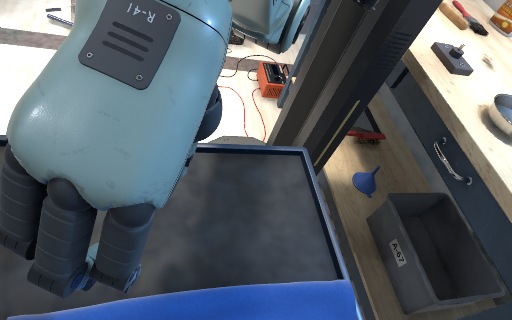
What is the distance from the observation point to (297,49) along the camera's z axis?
8.214 feet

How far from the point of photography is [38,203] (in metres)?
0.16

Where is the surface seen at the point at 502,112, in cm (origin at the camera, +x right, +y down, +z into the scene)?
(62.1, -12.0, 84.5)

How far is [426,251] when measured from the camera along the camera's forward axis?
1.36 meters

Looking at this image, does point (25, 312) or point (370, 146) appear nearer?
point (25, 312)

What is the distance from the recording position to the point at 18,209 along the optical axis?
0.526ft

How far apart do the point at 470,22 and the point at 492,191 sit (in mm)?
763

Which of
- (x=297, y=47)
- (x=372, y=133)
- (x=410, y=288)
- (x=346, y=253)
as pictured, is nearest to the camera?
(x=410, y=288)

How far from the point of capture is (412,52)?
942 mm

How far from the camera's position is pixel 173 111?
0.15 m

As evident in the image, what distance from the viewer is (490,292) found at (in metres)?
1.16

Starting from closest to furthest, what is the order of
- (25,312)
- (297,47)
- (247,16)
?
(25,312) → (247,16) → (297,47)

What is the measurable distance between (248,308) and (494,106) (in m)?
0.80

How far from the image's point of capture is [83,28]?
0.504 ft

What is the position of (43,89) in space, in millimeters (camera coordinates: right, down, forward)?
(-93, -31, 146)

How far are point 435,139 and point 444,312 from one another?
2.300ft

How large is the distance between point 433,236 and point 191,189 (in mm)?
1301

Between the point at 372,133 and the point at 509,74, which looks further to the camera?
the point at 372,133

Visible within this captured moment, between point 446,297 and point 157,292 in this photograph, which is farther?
point 446,297

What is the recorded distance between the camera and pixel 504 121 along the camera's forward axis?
776 mm

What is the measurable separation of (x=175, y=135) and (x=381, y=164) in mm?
1590

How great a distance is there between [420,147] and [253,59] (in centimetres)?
119.1

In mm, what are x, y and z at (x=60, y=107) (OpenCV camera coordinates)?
(-84, -23, 145)
